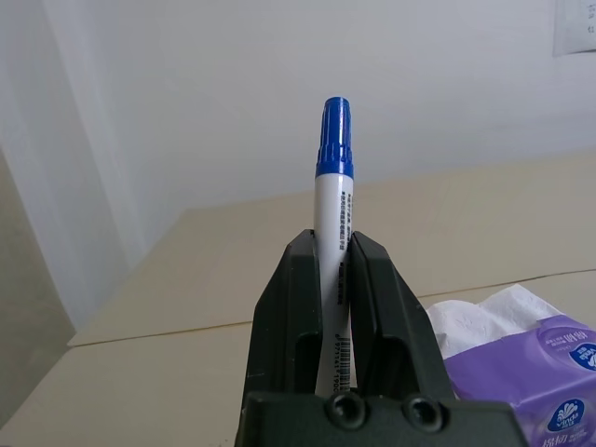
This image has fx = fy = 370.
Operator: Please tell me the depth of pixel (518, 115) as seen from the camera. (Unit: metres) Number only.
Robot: 0.871
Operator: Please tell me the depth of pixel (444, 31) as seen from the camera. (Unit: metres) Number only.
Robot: 0.811
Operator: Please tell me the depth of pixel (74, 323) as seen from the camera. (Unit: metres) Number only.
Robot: 0.957
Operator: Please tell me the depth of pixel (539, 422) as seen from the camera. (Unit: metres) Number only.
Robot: 0.199
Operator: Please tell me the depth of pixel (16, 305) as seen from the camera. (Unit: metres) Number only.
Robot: 0.811
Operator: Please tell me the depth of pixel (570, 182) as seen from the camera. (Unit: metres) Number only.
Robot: 0.653
